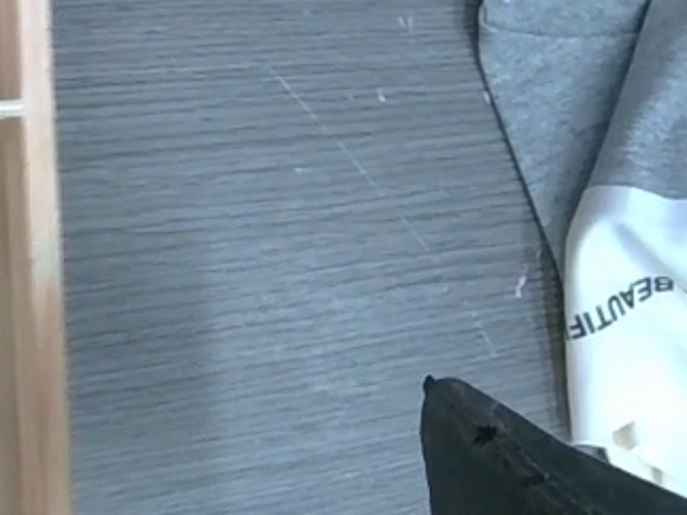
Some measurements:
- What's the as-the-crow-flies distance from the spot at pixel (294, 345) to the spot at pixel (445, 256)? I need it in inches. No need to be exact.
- 2 inches
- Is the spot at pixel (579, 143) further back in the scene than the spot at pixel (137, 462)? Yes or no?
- yes
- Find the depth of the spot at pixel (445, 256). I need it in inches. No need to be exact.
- I'd estimate 11 inches.
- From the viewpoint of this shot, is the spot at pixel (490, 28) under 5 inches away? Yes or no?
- no
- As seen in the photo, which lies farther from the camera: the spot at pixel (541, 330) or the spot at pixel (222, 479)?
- The spot at pixel (541, 330) is farther.
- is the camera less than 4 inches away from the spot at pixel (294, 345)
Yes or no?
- no
